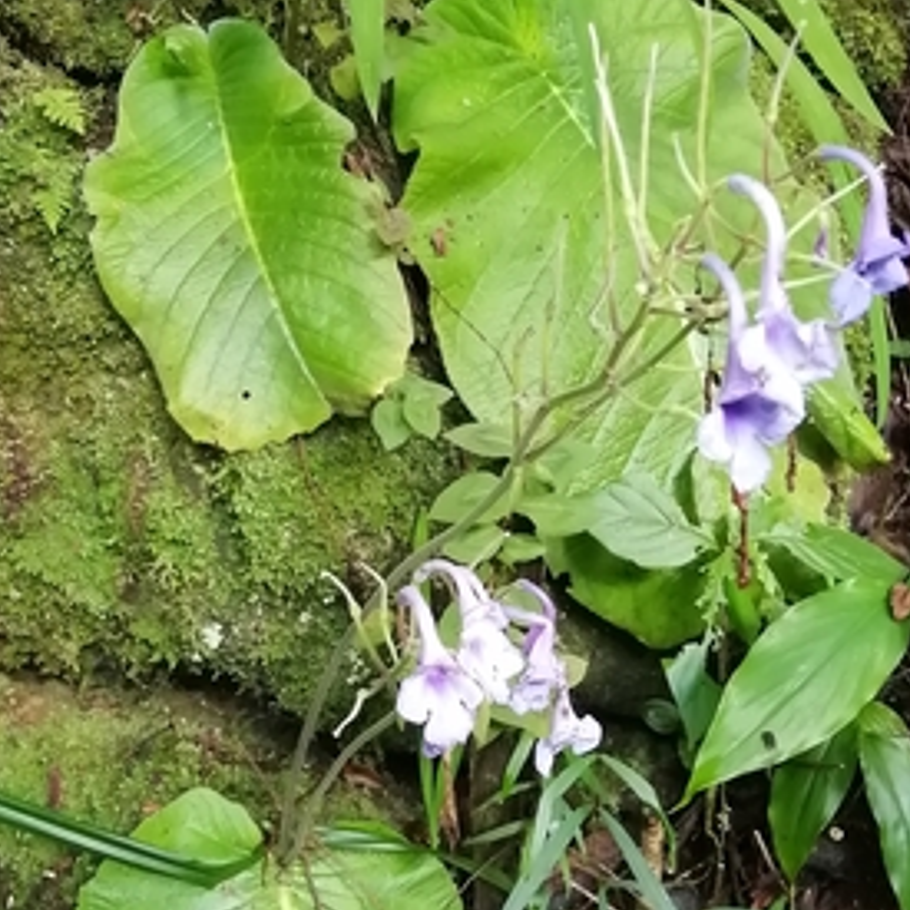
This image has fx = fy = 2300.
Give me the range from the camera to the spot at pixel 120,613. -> 69.1 centimetres.
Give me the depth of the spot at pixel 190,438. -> 69.3 centimetres.
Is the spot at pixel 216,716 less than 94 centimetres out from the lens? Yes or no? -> Yes.
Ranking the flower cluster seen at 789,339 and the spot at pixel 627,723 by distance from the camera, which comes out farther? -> The spot at pixel 627,723.
